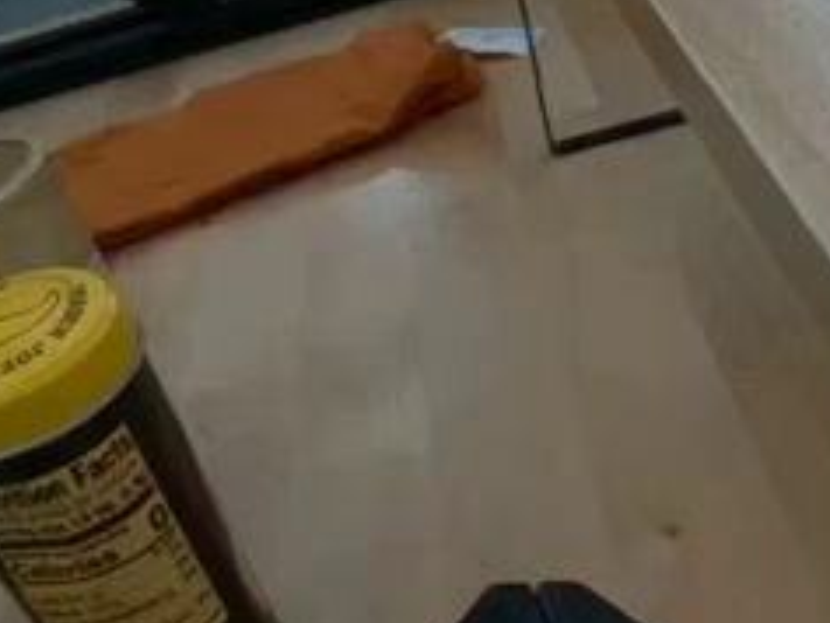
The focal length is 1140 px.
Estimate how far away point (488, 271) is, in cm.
40.3
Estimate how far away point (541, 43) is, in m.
0.56
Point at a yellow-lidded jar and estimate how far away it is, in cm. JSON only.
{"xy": [29, 414], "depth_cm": 20.7}
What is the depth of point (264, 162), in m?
0.51
